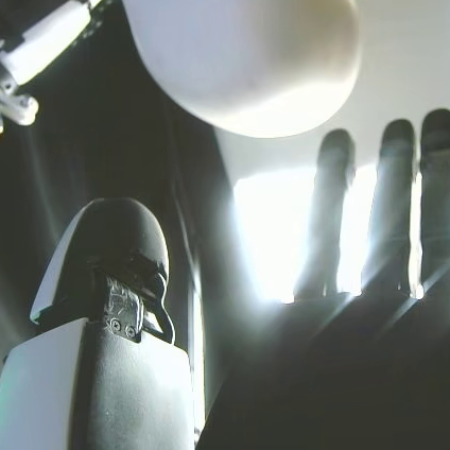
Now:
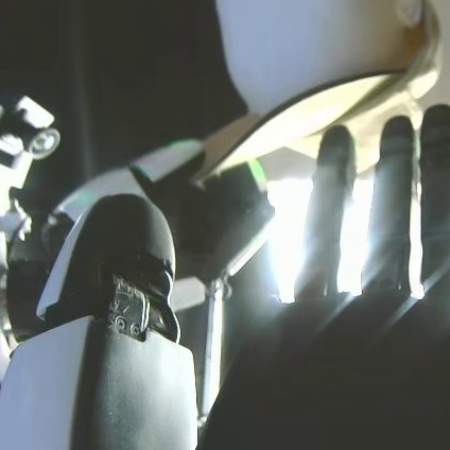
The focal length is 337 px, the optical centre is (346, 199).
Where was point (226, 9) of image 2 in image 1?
out of view
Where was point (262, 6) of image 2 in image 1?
out of view
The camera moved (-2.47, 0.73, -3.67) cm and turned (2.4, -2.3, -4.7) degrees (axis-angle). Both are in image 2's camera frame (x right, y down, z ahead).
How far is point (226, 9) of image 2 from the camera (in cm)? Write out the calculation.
Match in image 1: out of view, so can't triangulate
Depth ≈ 24.1 cm
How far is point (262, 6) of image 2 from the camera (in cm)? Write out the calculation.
Match in image 1: out of view, so can't triangulate
Depth ≈ 22.9 cm
